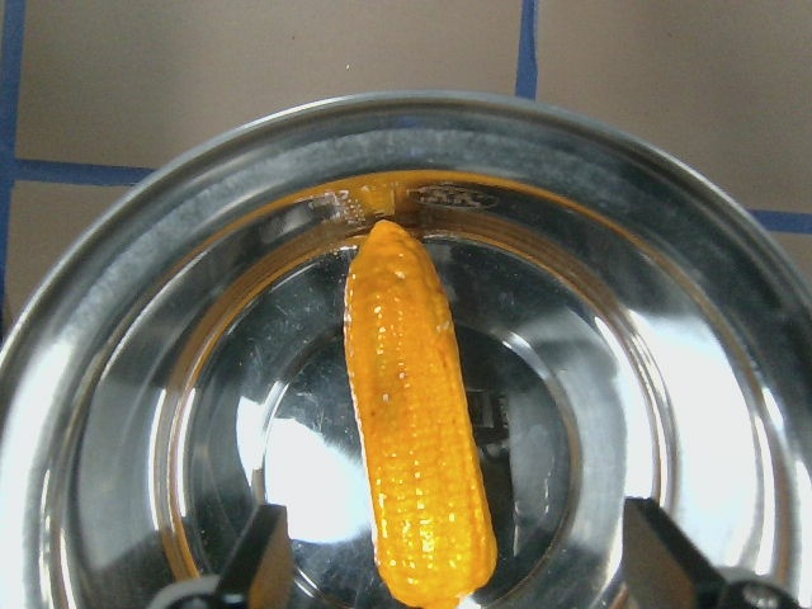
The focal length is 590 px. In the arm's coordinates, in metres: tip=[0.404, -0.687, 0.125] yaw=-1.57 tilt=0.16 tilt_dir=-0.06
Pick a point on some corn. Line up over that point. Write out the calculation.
Corn: at (433, 536)
Spot straight below the gripper: (443, 483)
Error right in the picture ≈ -0.003 m
Error up in the picture ≈ -0.018 m
Picture right, in the arm's axes = (cos(yaw), sin(yaw)) = (cos(-1.57), sin(-1.57)) = (0.001, -1.000)
Picture up, in the arm's axes = (-sin(yaw), cos(yaw)) = (1.000, 0.001)
Move = error right × picture right + error up × picture up = -0.003 × (0.001, -1.000) + (-0.018) × (1.000, 0.001) = (-0.018, 0.003) m
New position = tip + move = (0.404, -0.687) + (-0.018, 0.003) = (0.386, -0.684) m
Distance to move = √((-0.018)² + 0.003²) = 0.018 m
Lined up to begin with (within 0.02 m)? 0.018 < 0.02, so yes
